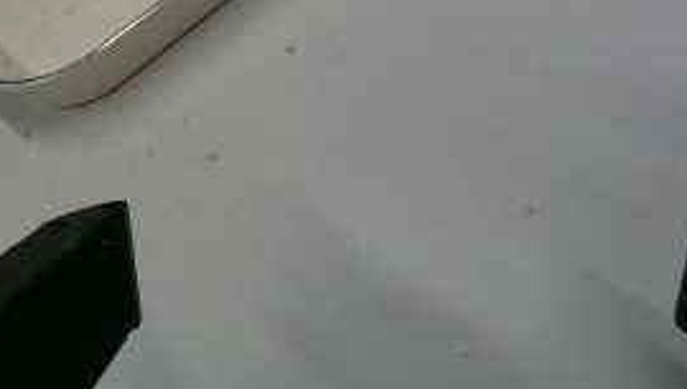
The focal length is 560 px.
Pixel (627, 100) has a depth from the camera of 14 cm.
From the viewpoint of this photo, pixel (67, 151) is 17 cm away.
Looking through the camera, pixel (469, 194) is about 13 cm away.
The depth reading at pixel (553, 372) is 11 cm.
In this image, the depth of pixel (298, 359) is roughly 12 cm.
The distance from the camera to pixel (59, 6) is 21 cm.
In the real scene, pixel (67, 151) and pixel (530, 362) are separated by 14 cm, point to point.
